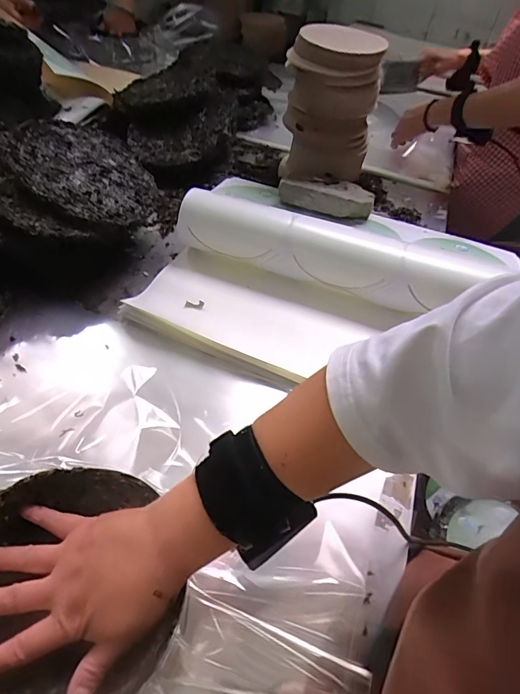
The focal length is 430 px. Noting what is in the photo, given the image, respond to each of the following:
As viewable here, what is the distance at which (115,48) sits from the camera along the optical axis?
1185 mm

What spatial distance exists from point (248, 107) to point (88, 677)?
1.08 meters

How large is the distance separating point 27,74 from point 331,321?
0.75 meters

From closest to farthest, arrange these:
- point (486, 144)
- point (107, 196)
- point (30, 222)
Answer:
point (30, 222), point (107, 196), point (486, 144)

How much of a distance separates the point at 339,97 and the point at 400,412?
0.63 metres

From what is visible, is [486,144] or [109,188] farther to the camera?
[486,144]

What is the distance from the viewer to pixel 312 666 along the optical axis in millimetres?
277

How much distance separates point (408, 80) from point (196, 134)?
0.60 metres

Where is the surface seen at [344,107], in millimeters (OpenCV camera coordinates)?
(142, -403, 732)

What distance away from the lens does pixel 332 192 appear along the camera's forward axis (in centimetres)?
67.9

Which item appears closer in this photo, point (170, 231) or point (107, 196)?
point (107, 196)

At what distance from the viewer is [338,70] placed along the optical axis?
2.130 ft

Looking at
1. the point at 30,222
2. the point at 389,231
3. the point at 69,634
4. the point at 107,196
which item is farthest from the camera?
the point at 389,231

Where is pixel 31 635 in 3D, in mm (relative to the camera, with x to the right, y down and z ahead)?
(-154, 195, 293)

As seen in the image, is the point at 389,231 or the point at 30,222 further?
the point at 389,231

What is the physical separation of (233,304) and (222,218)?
0.431 ft

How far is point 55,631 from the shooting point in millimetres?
295

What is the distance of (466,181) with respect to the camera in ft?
3.10

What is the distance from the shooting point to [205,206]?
63.4 centimetres

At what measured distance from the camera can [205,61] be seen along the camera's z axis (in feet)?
3.47

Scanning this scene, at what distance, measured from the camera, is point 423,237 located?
2.234 ft

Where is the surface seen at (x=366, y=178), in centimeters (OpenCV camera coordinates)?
(22.2, -35.1, 90.8)

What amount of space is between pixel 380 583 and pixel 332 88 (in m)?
0.69
